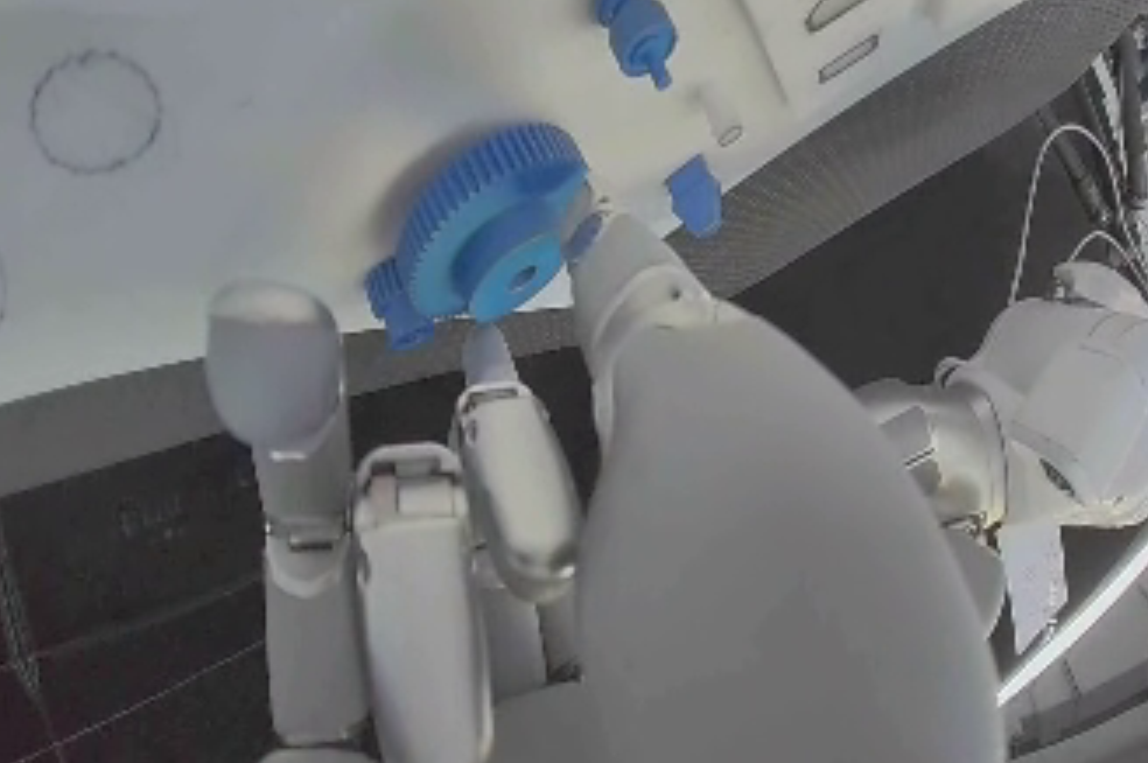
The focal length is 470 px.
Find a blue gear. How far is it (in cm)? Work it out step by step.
Position in the image: (484, 239)
Edges: (413, 308), (576, 144)
Apparent size = √((576 - 413)² + (308 - 144)²) = 231 px
Physical size ≈ 6.0 cm
Depth = focal length × physical size / apparent size = 470 × 6.0 / 231 = 12.2 cm
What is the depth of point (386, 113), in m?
0.088
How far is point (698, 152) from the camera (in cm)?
18.9
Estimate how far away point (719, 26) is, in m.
0.117
